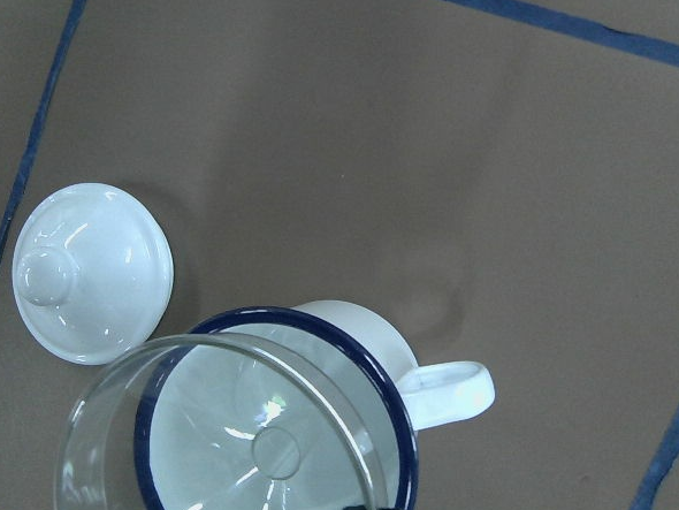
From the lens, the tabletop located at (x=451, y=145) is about 27 cm away.
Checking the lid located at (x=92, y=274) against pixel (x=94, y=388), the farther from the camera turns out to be the lid located at (x=92, y=274).
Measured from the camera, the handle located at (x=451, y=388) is 21 cm away.
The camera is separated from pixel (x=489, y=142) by 27 cm.
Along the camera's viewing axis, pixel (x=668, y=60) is 25 cm out.
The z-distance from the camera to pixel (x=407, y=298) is 28 cm.
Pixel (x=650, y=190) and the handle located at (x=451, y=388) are 14 cm apart.
